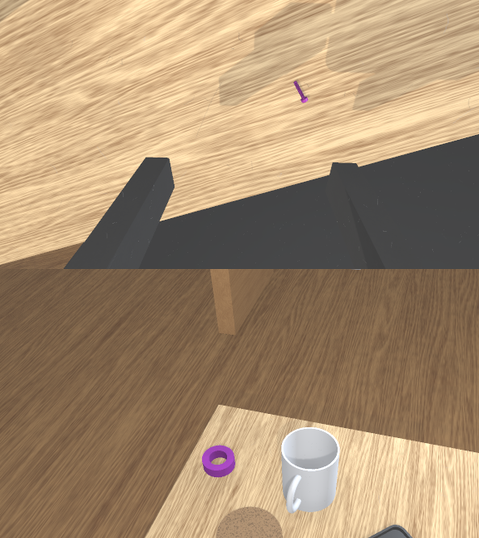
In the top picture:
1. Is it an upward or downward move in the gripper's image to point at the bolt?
That's a move up.
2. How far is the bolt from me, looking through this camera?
It's 6.9 inches away.
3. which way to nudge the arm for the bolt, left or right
The bolt? right.
